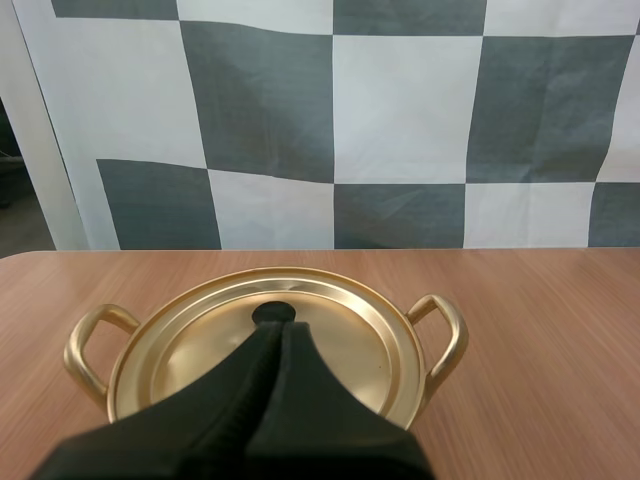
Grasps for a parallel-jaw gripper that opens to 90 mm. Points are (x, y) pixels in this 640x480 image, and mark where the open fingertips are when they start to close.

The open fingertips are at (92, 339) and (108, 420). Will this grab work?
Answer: Yes

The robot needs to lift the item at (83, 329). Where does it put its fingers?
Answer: [[60, 369], [137, 361]]

